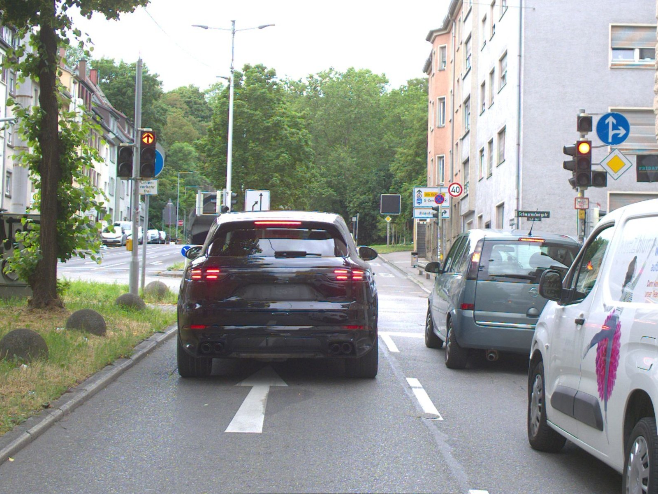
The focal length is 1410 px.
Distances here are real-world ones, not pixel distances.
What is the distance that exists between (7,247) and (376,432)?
39.8 feet

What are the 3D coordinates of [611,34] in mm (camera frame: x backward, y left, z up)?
(-45328, -9097, 6788)

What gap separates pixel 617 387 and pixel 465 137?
6180cm

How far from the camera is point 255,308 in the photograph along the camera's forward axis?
13.2m

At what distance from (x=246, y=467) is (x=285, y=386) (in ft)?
14.7

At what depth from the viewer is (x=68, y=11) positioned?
57.9 feet

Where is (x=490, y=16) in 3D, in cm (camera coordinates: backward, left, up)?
(-5953, -681, 967)

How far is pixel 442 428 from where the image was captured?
10.9 metres

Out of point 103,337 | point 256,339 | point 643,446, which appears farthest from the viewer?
point 103,337

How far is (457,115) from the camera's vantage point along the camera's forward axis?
241 ft

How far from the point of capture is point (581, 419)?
28.1ft

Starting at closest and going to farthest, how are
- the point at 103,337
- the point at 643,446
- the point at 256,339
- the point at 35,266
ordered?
the point at 643,446 → the point at 256,339 → the point at 103,337 → the point at 35,266

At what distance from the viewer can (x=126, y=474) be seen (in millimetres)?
8636

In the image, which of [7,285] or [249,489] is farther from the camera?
[7,285]

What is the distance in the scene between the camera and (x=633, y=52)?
150ft

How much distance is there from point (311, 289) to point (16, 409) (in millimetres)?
3550

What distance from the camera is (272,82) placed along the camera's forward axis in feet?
235

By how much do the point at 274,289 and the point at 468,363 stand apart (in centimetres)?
319

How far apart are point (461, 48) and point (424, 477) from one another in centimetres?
6586

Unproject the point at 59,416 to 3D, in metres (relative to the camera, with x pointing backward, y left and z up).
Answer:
(-10.68, 2.05, -1.27)

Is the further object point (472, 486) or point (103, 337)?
point (103, 337)

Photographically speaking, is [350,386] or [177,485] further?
[350,386]

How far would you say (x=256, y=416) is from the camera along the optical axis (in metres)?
11.4
